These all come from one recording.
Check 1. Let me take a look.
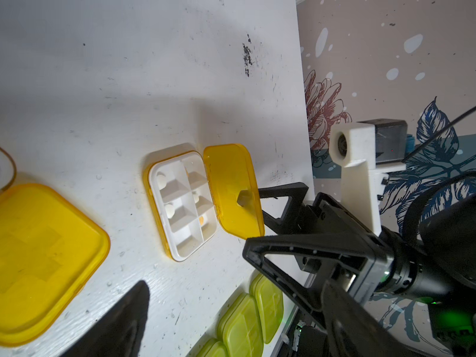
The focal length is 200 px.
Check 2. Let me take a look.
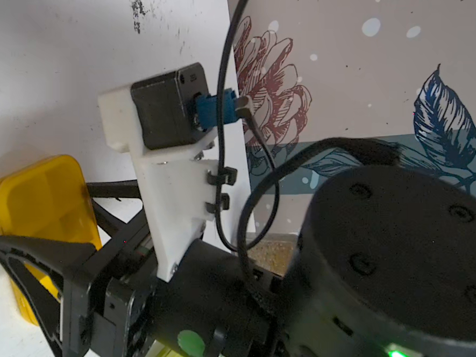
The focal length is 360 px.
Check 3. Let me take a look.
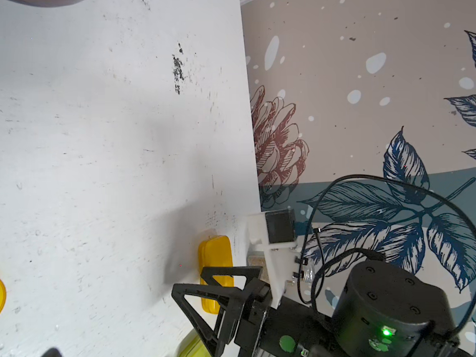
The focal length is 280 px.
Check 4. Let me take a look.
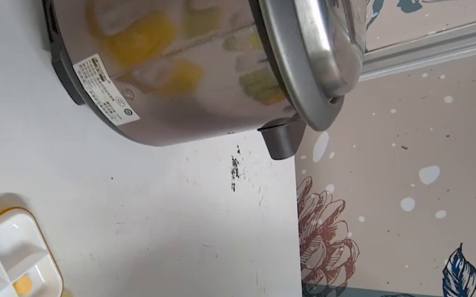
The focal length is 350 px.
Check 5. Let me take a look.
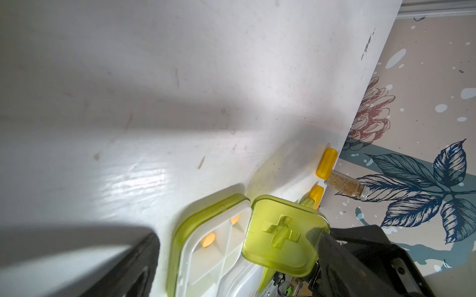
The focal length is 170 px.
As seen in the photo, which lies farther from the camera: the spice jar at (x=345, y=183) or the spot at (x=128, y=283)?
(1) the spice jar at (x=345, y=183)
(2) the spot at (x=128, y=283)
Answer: (1) the spice jar at (x=345, y=183)
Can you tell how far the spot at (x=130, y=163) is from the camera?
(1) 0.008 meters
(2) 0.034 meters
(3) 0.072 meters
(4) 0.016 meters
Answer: (3) 0.072 meters
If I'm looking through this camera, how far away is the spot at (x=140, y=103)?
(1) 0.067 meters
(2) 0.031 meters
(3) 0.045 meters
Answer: (1) 0.067 meters
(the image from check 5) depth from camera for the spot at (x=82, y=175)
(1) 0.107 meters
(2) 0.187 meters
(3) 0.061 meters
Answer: (3) 0.061 meters
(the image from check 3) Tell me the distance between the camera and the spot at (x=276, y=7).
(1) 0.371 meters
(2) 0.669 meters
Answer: (2) 0.669 meters
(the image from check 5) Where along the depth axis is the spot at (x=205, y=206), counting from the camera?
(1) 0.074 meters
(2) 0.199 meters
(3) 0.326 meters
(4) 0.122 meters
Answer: (4) 0.122 meters
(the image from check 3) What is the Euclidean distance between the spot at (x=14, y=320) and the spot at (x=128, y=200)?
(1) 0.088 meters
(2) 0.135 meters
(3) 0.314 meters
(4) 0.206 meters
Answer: (2) 0.135 meters
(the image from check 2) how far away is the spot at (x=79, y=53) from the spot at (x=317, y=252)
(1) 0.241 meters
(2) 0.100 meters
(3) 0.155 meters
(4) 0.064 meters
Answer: (1) 0.241 meters
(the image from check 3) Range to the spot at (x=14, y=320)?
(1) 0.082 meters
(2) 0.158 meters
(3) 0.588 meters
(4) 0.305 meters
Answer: (2) 0.158 meters
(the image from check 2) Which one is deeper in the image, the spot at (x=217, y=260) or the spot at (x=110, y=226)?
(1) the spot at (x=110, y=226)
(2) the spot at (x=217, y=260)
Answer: (1) the spot at (x=110, y=226)
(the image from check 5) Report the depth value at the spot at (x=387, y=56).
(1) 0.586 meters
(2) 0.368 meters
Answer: (1) 0.586 meters
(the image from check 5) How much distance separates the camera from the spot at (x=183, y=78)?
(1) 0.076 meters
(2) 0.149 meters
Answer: (1) 0.076 meters
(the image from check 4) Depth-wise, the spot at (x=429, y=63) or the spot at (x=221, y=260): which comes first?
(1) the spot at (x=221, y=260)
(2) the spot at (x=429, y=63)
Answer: (1) the spot at (x=221, y=260)
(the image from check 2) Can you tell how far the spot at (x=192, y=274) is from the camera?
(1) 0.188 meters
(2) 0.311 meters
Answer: (1) 0.188 meters
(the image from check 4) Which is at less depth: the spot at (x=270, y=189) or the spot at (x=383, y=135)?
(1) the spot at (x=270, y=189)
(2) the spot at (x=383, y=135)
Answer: (1) the spot at (x=270, y=189)
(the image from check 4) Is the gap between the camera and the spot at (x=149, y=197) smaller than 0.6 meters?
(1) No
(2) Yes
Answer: (2) Yes
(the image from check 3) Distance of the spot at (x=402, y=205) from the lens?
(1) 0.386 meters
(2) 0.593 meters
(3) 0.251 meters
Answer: (2) 0.593 meters
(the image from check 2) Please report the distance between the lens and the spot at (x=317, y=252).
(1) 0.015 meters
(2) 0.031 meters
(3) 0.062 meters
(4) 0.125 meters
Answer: (4) 0.125 meters
